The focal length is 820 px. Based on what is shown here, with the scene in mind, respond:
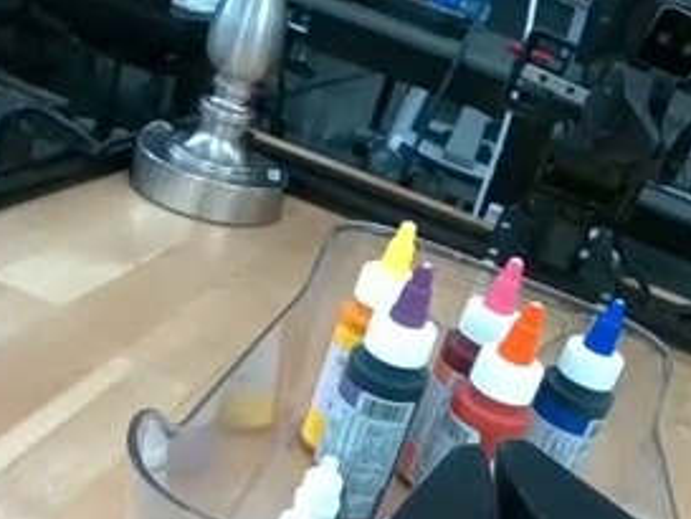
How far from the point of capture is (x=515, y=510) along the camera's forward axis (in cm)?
8.3

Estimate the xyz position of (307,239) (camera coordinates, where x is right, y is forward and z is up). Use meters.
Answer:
(-0.030, 0.690, 0.016)

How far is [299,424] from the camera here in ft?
1.388

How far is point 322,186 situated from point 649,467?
41.6 centimetres

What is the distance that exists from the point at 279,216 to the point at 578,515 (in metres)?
0.646

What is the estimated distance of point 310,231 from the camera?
706 millimetres

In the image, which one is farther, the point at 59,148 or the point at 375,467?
the point at 59,148

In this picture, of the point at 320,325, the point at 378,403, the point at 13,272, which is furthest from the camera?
the point at 13,272

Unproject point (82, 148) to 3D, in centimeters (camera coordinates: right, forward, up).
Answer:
(-20.3, 66.1, 8.5)

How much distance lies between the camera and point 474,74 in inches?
40.90

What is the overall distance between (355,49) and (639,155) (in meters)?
0.698

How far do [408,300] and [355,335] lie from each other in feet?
0.161

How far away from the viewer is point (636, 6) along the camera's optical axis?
57.2cm

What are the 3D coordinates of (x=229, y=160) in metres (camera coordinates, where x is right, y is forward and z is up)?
(-0.092, 0.676, 0.078)

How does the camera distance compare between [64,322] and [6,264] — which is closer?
[64,322]

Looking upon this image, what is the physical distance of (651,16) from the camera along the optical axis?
0.553m

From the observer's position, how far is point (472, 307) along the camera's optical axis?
14.87 inches

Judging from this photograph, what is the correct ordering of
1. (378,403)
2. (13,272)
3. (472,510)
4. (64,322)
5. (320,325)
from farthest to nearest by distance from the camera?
(13,272) > (64,322) > (320,325) > (378,403) > (472,510)

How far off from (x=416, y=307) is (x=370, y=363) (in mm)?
30

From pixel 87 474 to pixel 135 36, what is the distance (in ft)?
5.954

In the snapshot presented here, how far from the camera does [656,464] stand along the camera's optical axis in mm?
500

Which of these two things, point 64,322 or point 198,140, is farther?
point 198,140

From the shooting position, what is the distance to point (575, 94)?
0.559m
